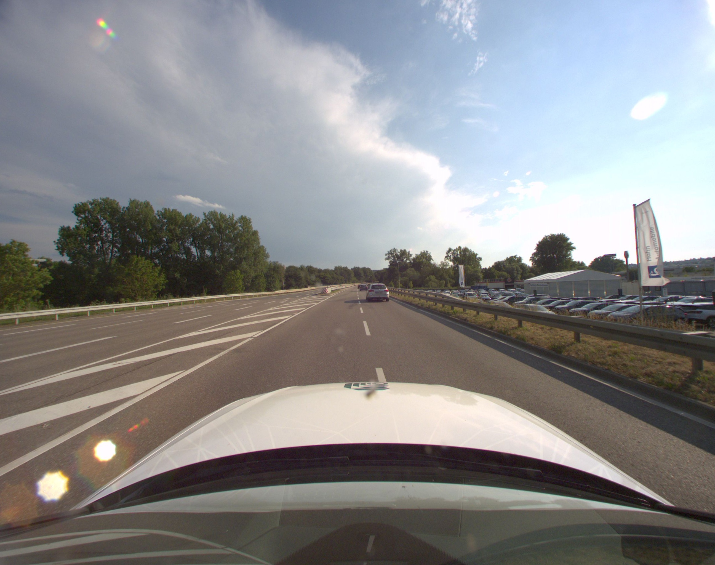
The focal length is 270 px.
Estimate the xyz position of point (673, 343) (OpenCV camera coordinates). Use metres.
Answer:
(4.40, 0.86, 3.78)

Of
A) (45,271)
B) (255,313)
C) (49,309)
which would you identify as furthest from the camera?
(45,271)

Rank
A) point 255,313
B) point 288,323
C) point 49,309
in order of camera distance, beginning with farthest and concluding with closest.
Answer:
point 49,309
point 255,313
point 288,323

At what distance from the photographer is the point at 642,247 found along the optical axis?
13.3m

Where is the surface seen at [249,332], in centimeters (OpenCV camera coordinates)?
(-363, 163, 861)

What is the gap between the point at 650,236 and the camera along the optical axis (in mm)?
12678

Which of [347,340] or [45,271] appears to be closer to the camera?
[347,340]

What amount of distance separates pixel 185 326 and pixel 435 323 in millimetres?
9962

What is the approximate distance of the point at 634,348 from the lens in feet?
16.3

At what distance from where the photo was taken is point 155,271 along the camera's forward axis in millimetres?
41627

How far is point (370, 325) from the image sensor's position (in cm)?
954

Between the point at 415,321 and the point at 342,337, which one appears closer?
the point at 342,337

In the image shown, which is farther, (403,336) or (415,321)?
(415,321)

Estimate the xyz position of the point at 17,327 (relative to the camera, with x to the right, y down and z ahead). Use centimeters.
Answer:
(-1910, 256, 1482)

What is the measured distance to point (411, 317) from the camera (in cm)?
1161

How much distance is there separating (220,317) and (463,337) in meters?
12.2

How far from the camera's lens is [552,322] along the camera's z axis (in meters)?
6.06

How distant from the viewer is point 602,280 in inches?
1806

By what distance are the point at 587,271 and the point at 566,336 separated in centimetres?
5254

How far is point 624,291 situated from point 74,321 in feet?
228

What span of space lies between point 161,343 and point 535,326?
34.8 ft

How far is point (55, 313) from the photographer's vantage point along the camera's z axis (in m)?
17.3

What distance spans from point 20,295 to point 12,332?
63.5 feet
